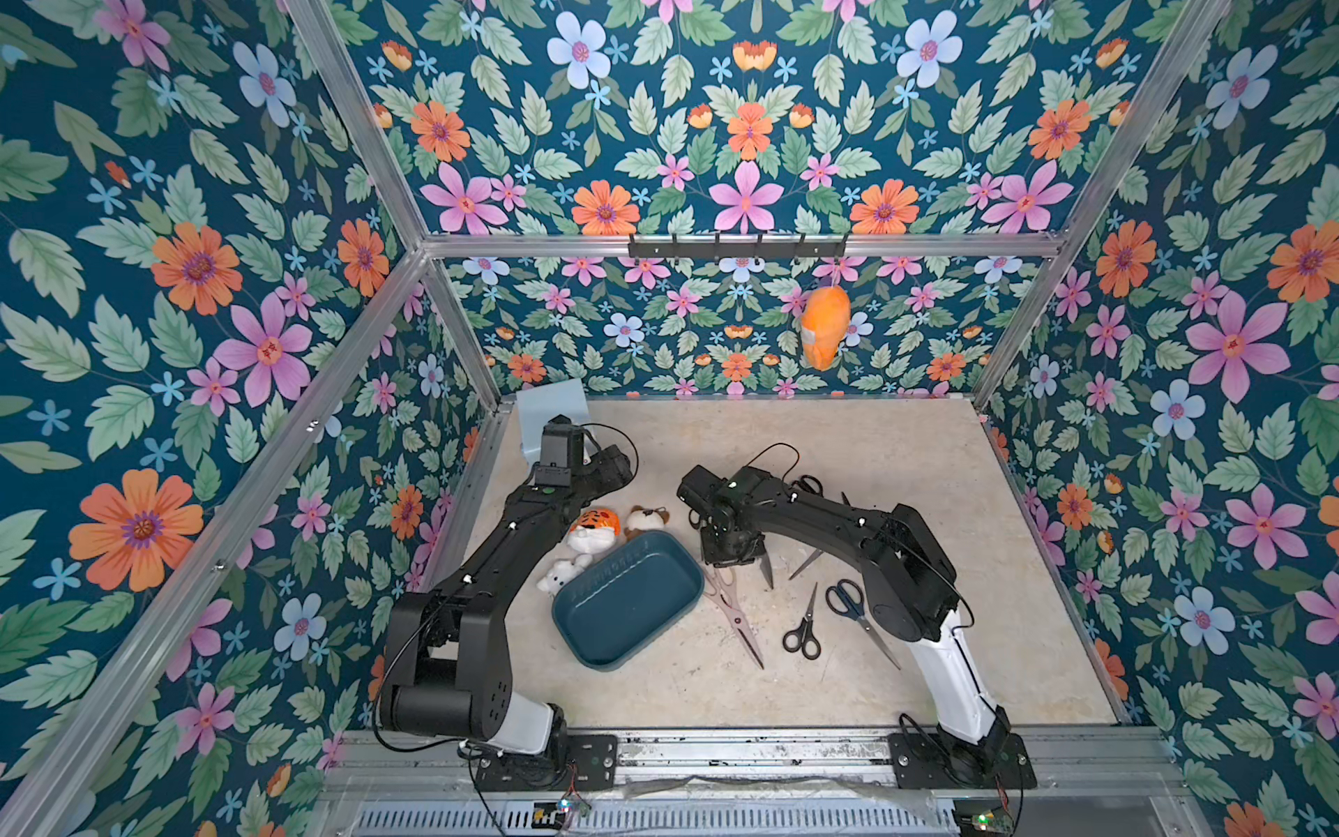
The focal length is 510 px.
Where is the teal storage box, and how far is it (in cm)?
(614, 607), 90.8 cm
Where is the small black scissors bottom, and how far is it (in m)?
(805, 637), 0.866 m
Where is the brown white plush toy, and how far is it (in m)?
(640, 519), 0.985 m
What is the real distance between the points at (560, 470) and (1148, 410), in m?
0.90
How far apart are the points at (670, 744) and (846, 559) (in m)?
0.43
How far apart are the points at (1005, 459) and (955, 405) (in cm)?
16.6
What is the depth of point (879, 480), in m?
1.09
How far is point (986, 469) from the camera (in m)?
1.11
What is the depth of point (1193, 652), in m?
0.73
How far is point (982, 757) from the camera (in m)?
0.63
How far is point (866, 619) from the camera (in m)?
0.89
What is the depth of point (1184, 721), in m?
0.74
